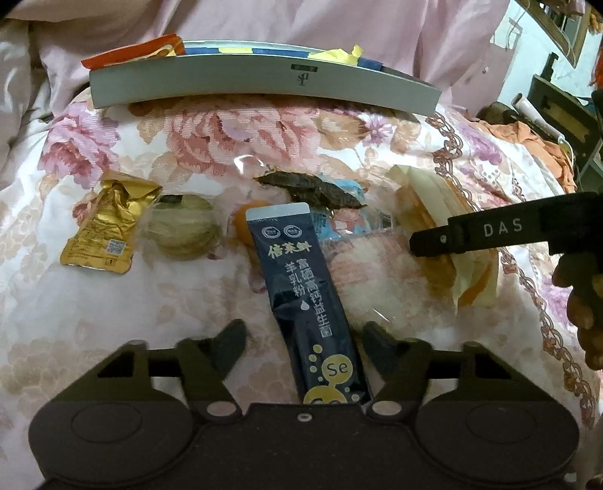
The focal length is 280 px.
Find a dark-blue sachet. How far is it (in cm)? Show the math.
Location: (301, 287)
Edge pixels: (274, 317), (338, 296)
Apparent size = √((338 - 274)² + (317 - 296)²) = 67 px
Actual size ≈ 3.8 cm
Distance = focal length · actual size / apparent size = 280 · 3.8 / 67 = 15.9 cm
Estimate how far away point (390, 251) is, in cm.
18.6
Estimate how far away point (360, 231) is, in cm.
21.6
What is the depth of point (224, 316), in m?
0.159
